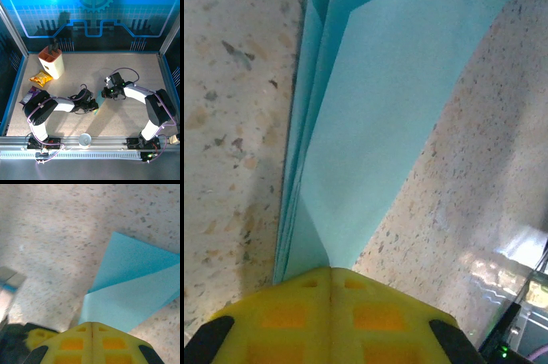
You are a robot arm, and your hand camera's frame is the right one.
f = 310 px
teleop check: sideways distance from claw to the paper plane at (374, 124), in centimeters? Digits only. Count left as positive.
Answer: -1.2
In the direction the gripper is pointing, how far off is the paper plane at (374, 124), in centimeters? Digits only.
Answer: 1.9
